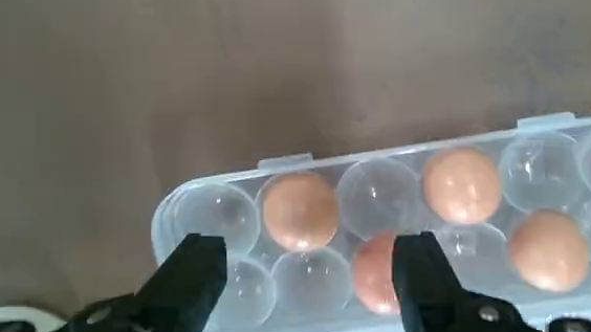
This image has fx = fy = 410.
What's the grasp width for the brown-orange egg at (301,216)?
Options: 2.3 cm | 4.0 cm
4.0 cm
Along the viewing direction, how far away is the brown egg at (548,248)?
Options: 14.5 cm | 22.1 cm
22.1 cm
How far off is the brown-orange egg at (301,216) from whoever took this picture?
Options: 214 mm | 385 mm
214 mm
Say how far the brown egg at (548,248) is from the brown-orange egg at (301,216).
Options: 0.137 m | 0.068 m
0.137 m
